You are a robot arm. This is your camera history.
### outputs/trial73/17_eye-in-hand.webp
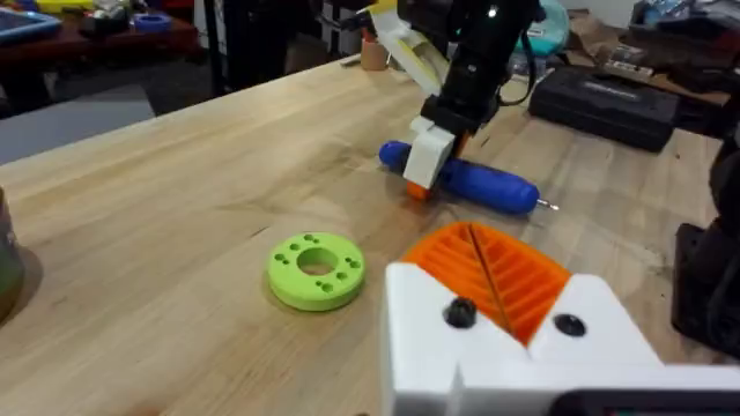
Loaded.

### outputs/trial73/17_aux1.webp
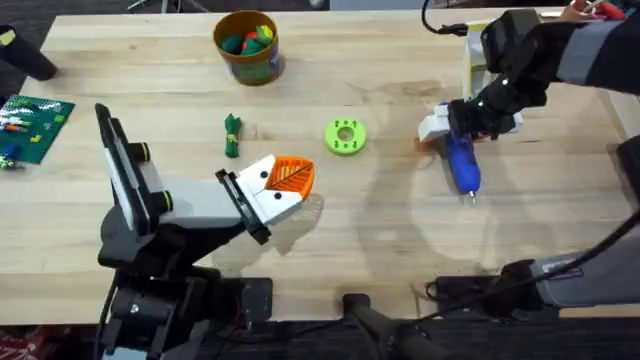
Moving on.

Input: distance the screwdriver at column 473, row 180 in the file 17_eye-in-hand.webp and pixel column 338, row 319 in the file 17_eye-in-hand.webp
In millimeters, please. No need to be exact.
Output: 241 millimetres
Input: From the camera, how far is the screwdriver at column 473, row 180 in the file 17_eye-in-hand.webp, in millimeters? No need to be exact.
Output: 494 millimetres
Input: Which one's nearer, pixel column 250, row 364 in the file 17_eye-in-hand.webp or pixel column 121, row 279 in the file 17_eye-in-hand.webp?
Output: Pixel column 250, row 364 in the file 17_eye-in-hand.webp
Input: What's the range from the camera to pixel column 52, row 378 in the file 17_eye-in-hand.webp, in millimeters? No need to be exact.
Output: 293 millimetres
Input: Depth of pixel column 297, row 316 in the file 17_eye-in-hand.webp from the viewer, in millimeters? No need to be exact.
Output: 354 millimetres
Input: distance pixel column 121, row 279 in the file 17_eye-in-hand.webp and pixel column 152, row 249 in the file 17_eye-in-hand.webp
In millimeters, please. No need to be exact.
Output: 42 millimetres
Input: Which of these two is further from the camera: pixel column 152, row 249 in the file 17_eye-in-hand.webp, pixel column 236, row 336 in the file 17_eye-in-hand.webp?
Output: Pixel column 152, row 249 in the file 17_eye-in-hand.webp
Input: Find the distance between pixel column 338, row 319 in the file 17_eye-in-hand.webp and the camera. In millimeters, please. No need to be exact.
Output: 353 millimetres
